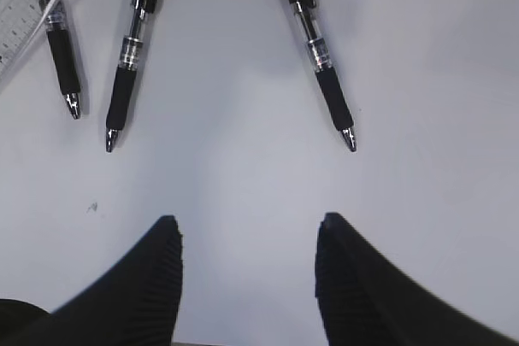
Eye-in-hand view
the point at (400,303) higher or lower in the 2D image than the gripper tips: lower
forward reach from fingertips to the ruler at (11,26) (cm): 16.4
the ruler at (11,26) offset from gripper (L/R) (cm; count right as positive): -13.7
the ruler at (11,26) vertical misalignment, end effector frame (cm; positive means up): 3.0
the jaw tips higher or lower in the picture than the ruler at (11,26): lower
